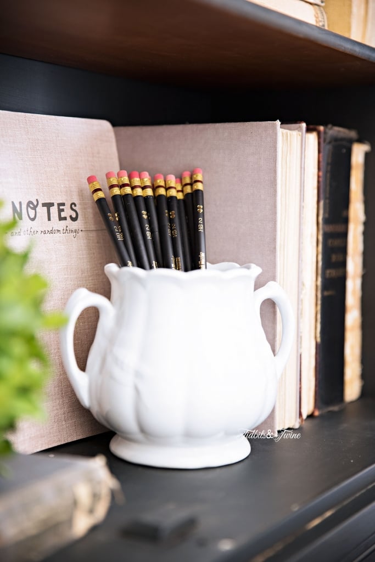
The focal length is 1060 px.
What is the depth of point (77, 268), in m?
0.88
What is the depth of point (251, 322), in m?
0.83
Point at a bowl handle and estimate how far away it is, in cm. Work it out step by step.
Location: (68, 336)
Edge pixels: (81, 404), (86, 289)
Span in the image = sqrt((86 - 81)**2 + (404 - 289)**2) = 115 px
True span ~ 8.6 cm
Distance from the camera = focal length * true span / span in the image = 1060 * 8.6 / 115 = 79.3 cm
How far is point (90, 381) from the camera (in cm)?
80.9
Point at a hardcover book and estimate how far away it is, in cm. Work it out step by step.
Location: (331, 264)
Edge pixels: (327, 408), (336, 127)
Span in the image = sqrt((336 - 327)**2 + (408 - 127)**2) = 281 px
True span ~ 26.4 cm
Distance from the camera = focal length * true span / span in the image = 1060 * 26.4 / 281 = 99.6 cm
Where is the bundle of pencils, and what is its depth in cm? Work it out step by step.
Location: (155, 218)
Edge pixels: (87, 178), (205, 250)
Span in the image = sqrt((205 - 87)**2 + (250 - 178)**2) = 138 px
True span ~ 11.4 cm
Distance from the camera = focal length * true span / span in the image = 1060 * 11.4 / 138 = 87.6 cm
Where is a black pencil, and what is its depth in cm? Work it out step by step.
Location: (133, 220)
Edge pixels: (120, 169), (145, 268)
Span in the image = sqrt((145 - 120)**2 + (268 - 169)**2) = 102 px
True span ~ 8.3 cm
Distance from the camera = focal length * true span / span in the image = 1060 * 8.3 / 102 = 86.3 cm
